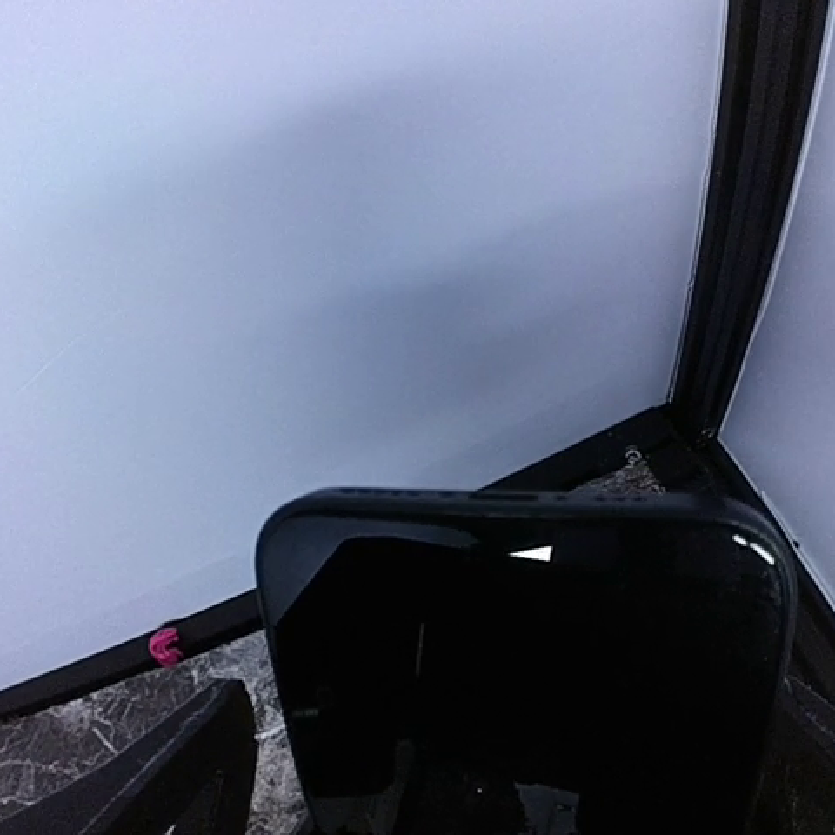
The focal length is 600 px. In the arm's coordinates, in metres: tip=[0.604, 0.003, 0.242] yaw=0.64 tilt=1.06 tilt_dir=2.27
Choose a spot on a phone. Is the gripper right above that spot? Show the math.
Phone: at (479, 647)
Going straight down, the gripper lands at: (503, 721)
Error right in the picture ≈ 0.000 m
Error up in the picture ≈ 0.006 m
Picture right, in the arm's axes = (cos(yaw), sin(yaw)) = (cos(0.64), sin(0.64)) = (0.802, 0.597)
Picture up, in the arm's axes = (-sin(yaw), cos(yaw)) = (-0.597, 0.802)
Move = error right * picture right + error up * picture up = 0.000 * (0.802, 0.597) + 0.006 * (-0.597, 0.802) = (-0.004, 0.005) m
Target = tip + move = (0.604, 0.003) + (-0.004, 0.005) = (0.600, 0.008) m
Length of the move = sqrt((-0.004)^2 + 0.005^2) = 0.006 m
Lined up (within 0.02 m)? 0.006 < 0.02, so yes
